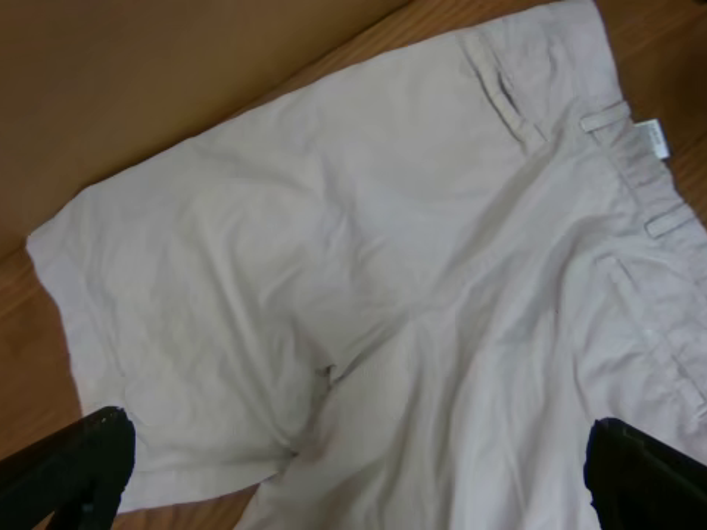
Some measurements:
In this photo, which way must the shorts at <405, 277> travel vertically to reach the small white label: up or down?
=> up
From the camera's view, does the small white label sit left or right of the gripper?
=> right
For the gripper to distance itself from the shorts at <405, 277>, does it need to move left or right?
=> left
